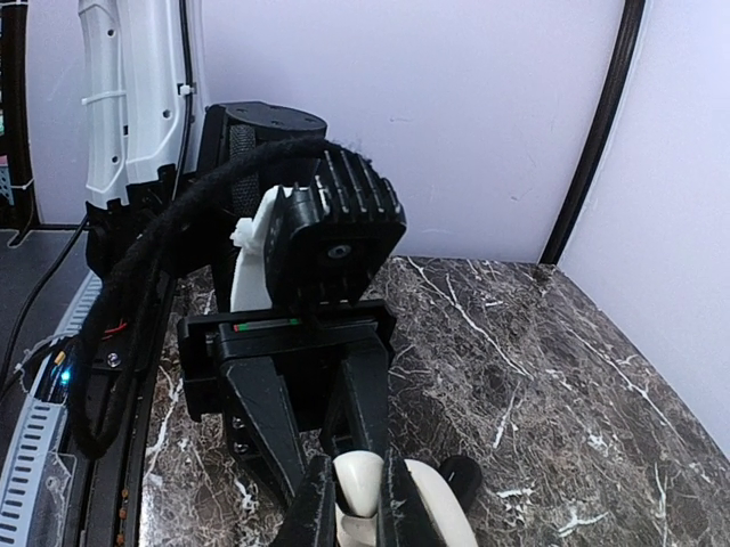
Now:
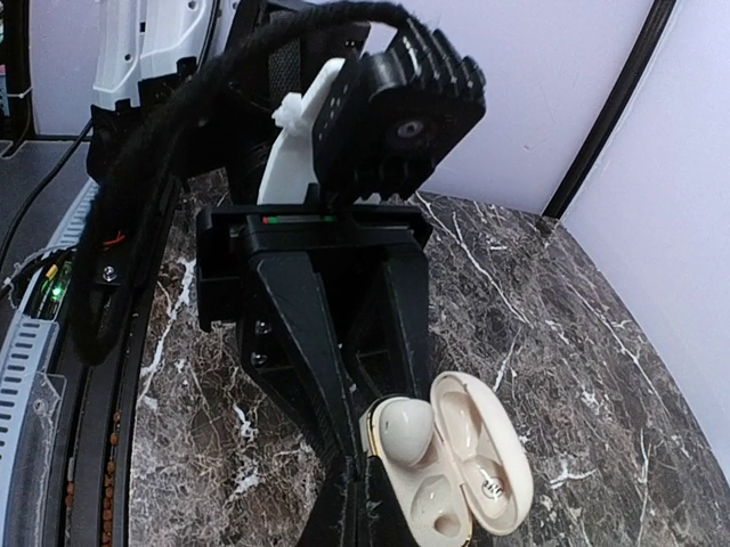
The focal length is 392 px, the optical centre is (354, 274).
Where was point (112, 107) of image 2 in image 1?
[104, 206]
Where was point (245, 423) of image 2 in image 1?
[246, 496]
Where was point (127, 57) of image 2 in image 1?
[114, 159]
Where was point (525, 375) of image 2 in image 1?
[526, 428]
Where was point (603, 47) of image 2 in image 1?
[576, 86]
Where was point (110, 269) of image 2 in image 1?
[113, 356]
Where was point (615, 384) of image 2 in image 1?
[624, 422]
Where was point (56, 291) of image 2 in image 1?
[65, 375]
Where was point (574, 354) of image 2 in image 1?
[578, 400]
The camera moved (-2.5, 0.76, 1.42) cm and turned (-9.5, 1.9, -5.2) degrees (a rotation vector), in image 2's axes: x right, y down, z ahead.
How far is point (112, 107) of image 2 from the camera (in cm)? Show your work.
In image 1: (104, 206)
Lens distortion: too large to triangulate
Depth by eye ≈ 24.7 cm
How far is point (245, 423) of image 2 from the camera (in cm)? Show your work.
In image 1: (246, 496)
Lens distortion: too large to triangulate
Depth by eye ≈ 26.8 cm
